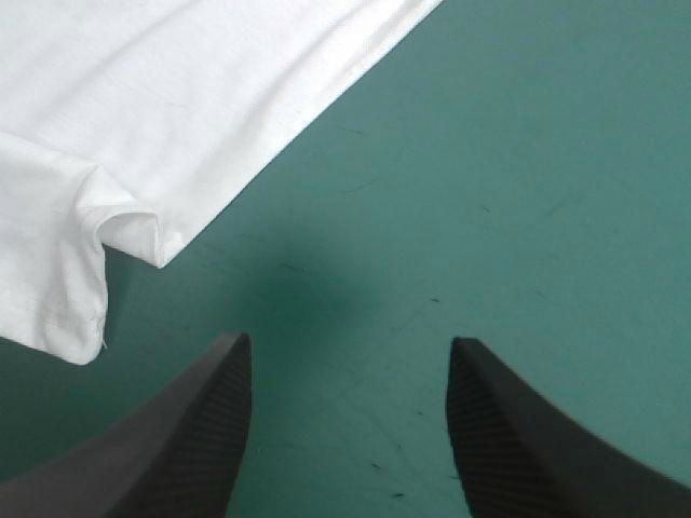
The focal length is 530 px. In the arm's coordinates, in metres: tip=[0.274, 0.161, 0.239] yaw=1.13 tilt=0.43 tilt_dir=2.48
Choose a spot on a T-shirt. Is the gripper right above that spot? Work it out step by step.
T-shirt: pixel (145, 108)
Spot straight below the gripper: (315, 313)
Error right in the image ≈ -0.088 m
Error up in the image ≈ 0.102 m
Image right, in the arm's axes = (cos(yaw), sin(yaw)) = (cos(1.13), sin(1.13)) = (0.427, 0.904)
Image up, in the arm's axes = (-sin(yaw), cos(yaw)) = (-0.904, 0.427)
Move = error right * image right + error up * image up = -0.088 * (0.427, 0.904) + 0.102 * (-0.904, 0.427) = (-0.130, -0.036) m
Target = tip + move = (0.274, 0.161) + (-0.130, -0.036) = (0.144, 0.125) m
Length of the move = sqrt((-0.130)^2 + (-0.036)^2) = 0.135 m
Lined up (within 0.02 m)? 0.135 >= 0.02, so no
